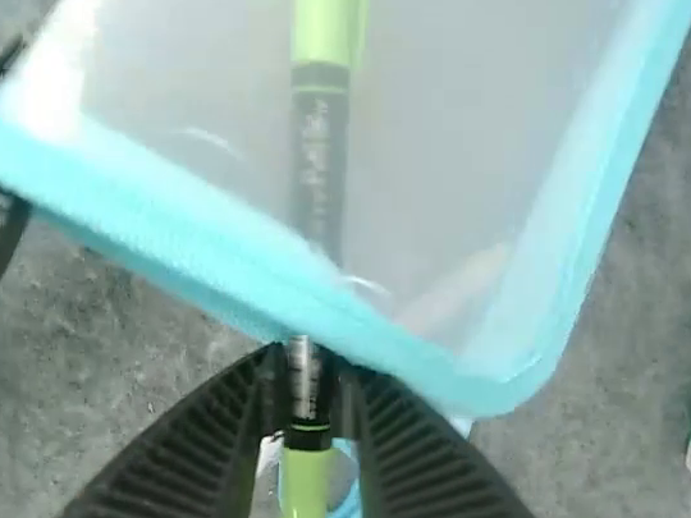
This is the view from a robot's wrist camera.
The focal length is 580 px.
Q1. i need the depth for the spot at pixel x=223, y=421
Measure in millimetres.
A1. 103 millimetres.

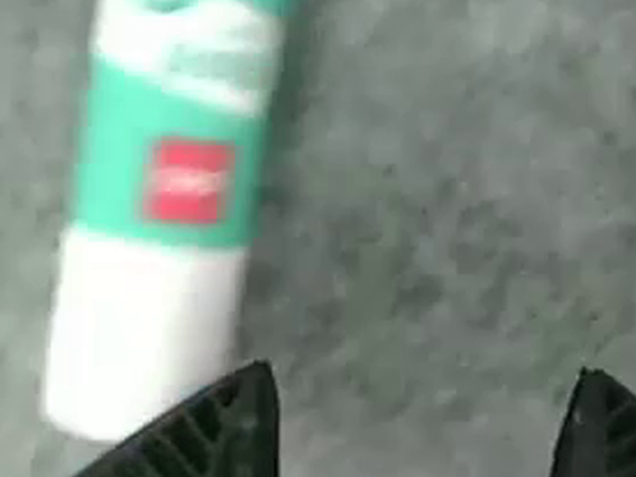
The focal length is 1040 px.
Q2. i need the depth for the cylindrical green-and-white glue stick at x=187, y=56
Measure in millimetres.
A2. 117 millimetres.

